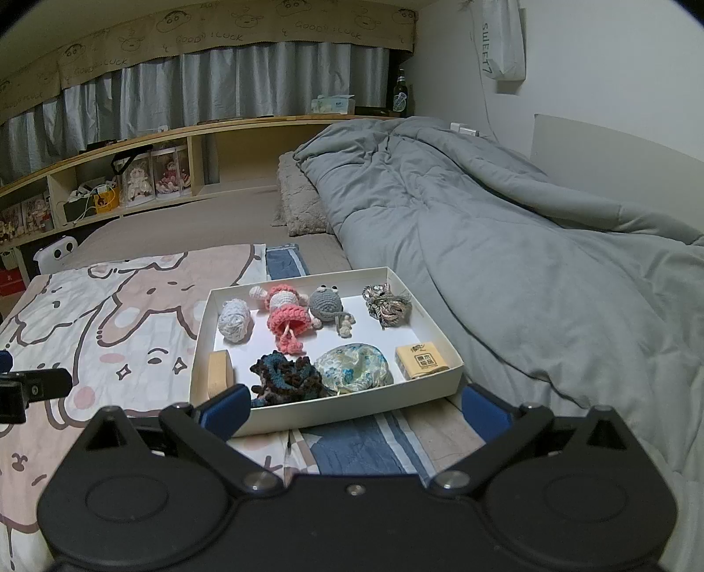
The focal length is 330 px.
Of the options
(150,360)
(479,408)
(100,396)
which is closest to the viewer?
(479,408)

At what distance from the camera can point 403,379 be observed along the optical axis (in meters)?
0.415

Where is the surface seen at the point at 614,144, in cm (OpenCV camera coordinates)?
(62.1, -39.4, 54.4)

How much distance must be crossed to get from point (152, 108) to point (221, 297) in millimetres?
1312

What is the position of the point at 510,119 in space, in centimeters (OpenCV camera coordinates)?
(50.1, -62.1, 87.8)

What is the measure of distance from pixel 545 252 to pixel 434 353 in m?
0.235

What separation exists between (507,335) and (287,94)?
1453mm

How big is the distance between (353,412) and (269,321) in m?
0.212

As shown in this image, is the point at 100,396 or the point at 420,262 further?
the point at 420,262

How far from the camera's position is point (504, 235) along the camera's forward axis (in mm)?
484

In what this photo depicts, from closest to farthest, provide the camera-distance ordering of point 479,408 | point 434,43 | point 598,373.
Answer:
point 479,408
point 598,373
point 434,43

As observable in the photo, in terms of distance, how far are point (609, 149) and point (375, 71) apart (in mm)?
1207

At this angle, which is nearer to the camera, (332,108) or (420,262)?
(420,262)

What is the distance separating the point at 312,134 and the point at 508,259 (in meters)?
1.269

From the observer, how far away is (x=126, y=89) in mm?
968

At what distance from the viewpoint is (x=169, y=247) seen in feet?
2.608

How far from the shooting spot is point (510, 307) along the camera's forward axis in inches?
14.24

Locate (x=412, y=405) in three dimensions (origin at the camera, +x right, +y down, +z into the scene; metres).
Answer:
(0.066, 0.125, 0.393)

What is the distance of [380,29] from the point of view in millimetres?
1184

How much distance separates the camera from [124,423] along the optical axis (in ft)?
0.214

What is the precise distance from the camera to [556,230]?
0.497 m

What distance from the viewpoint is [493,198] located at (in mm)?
703

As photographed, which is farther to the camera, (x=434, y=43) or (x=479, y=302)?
(x=434, y=43)
